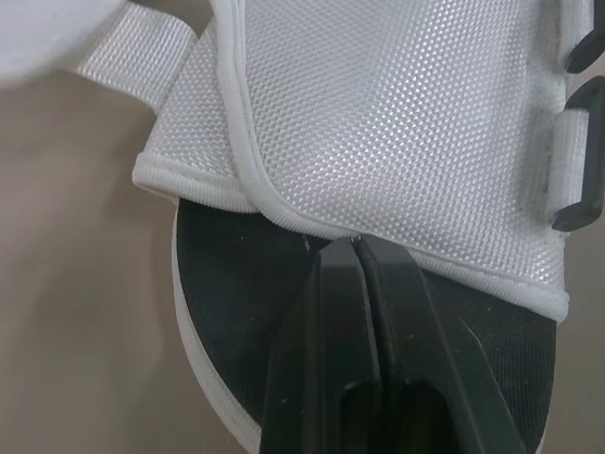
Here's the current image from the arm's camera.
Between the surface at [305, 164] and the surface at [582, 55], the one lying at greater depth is the surface at [582, 55].
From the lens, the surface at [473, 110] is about eleven centimetres away.
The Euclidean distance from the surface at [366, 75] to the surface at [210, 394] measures eight centimetres.
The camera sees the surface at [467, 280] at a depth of ten centimetres.
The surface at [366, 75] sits eleven centimetres from the camera.
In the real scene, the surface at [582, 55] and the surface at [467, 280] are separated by eight centimetres, point to point.
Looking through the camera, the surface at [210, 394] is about nine centimetres away.
